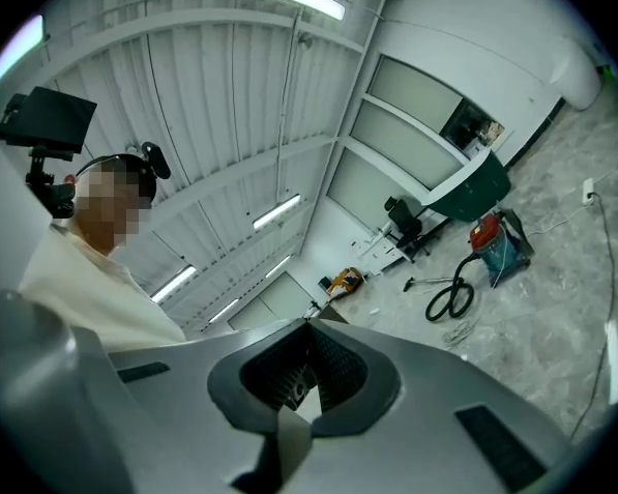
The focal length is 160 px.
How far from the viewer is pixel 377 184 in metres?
3.152

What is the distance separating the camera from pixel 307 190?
3.990 meters

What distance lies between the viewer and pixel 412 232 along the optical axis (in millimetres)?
2591

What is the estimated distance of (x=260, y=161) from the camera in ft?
6.603

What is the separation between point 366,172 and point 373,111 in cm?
125.0

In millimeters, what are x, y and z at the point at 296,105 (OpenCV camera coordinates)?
(-169, -2032, 1782)

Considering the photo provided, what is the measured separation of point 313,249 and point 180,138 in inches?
218.95

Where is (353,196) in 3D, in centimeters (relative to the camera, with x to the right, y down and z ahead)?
(113.2, -128.4, 379.8)

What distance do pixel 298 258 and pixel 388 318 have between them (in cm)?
465.7

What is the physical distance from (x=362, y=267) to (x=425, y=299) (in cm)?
338.4

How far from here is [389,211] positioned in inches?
121.45

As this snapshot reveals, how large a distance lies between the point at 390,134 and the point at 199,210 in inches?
134.41

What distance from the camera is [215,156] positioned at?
1.568 meters

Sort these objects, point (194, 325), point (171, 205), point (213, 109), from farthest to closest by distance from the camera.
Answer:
point (194, 325) > point (171, 205) > point (213, 109)

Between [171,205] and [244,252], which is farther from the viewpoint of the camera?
[244,252]

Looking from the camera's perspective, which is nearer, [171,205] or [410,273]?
[171,205]

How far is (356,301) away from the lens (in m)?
3.860

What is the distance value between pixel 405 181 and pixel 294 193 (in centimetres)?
239.0

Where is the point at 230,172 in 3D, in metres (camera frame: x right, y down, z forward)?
(-1.021, -0.970, 1.794)

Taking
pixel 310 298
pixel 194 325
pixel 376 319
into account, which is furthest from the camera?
pixel 310 298

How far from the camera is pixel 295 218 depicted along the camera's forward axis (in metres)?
4.648

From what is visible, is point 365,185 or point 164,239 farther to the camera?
point 365,185

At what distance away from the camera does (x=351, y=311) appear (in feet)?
11.900
